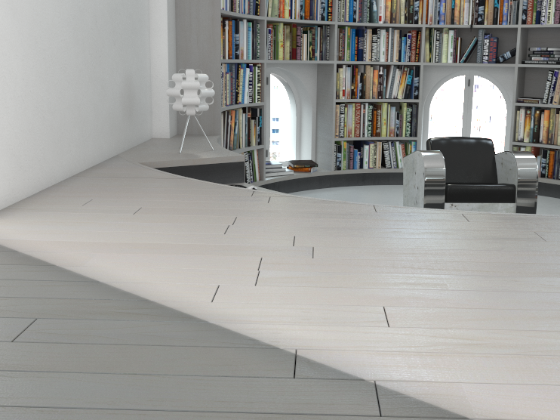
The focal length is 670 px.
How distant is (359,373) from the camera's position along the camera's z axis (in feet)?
4.31

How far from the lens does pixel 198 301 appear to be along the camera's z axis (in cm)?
169

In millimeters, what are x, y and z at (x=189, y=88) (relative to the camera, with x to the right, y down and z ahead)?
(-561, -760, 4160)

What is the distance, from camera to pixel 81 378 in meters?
1.29

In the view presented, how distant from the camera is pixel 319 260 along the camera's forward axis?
2042 mm

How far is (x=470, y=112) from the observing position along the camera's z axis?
719 cm

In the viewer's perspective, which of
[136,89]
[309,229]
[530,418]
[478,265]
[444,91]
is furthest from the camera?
[444,91]

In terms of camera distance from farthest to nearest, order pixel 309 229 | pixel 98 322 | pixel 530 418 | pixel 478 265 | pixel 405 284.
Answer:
1. pixel 309 229
2. pixel 478 265
3. pixel 405 284
4. pixel 98 322
5. pixel 530 418

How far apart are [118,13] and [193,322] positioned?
3.03 meters

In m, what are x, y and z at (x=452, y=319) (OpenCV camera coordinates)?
(0.41, 0.26, 1.58)

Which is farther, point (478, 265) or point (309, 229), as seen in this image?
point (309, 229)

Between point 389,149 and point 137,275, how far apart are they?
539 centimetres

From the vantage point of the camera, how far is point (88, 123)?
11.9 feet

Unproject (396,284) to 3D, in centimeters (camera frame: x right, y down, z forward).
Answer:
(32, 20, 183)

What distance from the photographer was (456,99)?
30.8m

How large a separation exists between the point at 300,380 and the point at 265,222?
1246mm

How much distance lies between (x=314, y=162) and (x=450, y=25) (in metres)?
1.95

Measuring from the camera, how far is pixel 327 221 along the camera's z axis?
2518 mm

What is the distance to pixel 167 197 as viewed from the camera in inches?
115

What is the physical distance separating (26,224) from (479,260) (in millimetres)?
1573

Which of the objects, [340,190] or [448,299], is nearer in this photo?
[448,299]

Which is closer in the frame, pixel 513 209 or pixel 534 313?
pixel 534 313

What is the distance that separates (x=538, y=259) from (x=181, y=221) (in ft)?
4.11
